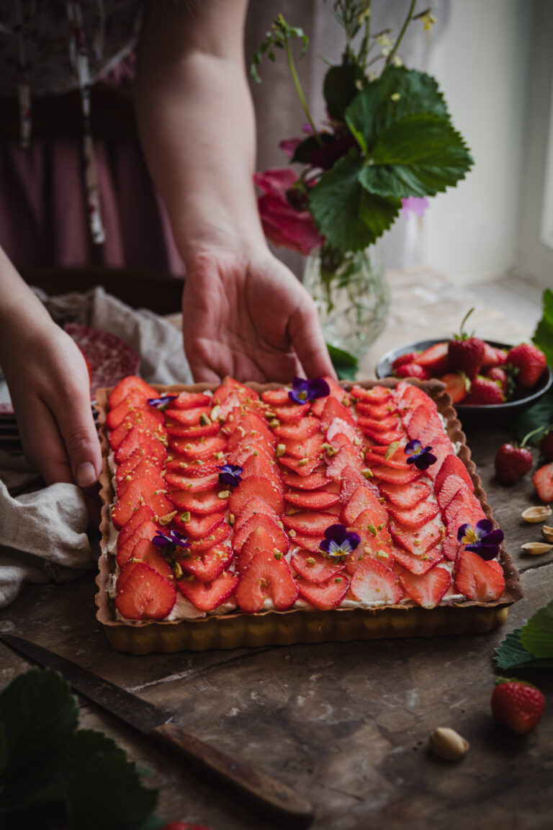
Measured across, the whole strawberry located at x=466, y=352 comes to 3 centimeters.
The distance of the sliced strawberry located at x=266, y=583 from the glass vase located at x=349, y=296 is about 37 centimeters.
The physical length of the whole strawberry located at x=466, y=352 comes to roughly 5 centimeters.
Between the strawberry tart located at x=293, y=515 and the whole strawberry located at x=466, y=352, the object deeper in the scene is the whole strawberry.
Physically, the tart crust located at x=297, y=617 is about 23 centimeters in length.
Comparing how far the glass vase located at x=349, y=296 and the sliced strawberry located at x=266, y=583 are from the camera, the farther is the glass vase.
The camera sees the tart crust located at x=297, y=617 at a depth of 64 centimeters.
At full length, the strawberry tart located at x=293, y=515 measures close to 23 centimeters.
